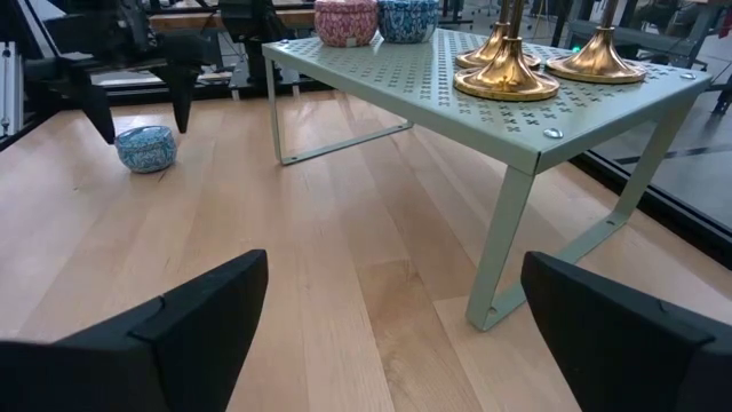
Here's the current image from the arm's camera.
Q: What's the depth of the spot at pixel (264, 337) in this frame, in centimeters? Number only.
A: 24.4
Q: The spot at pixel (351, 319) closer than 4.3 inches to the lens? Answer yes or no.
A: No
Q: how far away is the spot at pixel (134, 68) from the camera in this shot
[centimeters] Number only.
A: 41.1
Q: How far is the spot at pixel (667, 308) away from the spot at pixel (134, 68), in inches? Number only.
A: 19.5
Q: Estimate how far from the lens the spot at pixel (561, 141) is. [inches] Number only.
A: 7.0
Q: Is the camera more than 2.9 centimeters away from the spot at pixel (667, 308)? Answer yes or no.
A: Yes
